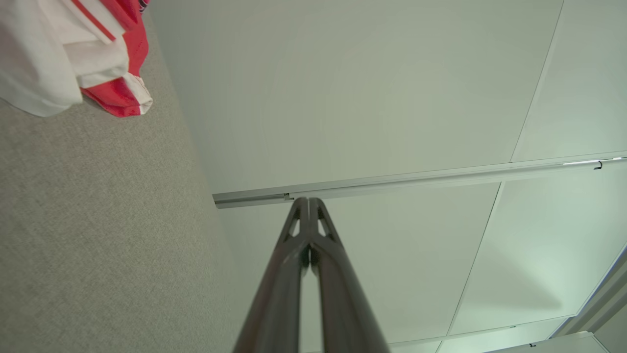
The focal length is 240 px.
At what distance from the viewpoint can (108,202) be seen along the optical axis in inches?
7.35

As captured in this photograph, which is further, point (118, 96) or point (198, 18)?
point (198, 18)

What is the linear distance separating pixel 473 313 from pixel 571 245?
477mm

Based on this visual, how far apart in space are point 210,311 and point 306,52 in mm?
543

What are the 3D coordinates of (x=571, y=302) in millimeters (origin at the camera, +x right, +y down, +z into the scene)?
(1220, 615, 1030)

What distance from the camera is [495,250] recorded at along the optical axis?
2.771 ft

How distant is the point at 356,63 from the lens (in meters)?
0.577

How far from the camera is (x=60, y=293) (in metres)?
0.140

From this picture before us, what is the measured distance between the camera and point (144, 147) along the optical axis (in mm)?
243

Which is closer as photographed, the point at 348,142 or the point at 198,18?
the point at 198,18

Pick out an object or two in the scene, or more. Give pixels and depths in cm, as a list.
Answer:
- garment [59,54]: 12.2 cm

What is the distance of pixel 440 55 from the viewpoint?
1.879ft

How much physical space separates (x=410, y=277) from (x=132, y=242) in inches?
37.75

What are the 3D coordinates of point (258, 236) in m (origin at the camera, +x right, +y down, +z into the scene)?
(-0.177, 0.223, 0.823)

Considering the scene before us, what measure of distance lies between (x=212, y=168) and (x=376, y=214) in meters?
0.525

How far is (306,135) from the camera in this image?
2.179 feet

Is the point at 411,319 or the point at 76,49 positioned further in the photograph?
the point at 411,319

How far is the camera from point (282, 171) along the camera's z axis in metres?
0.718
